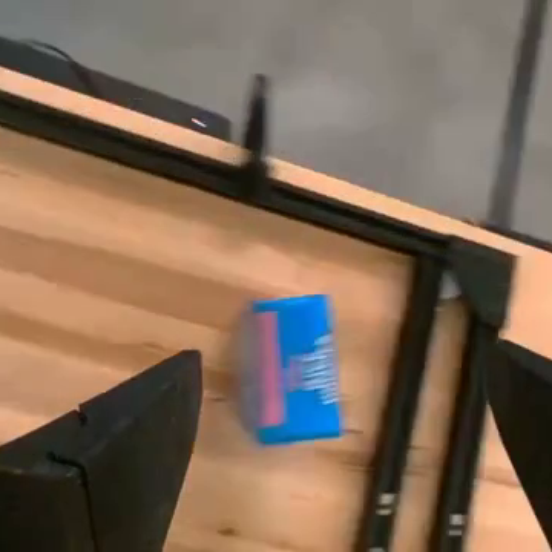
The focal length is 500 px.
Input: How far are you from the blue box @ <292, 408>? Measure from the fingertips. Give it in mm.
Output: 139 mm
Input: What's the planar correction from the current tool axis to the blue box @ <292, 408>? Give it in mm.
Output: 15 mm to the left, 88 mm down
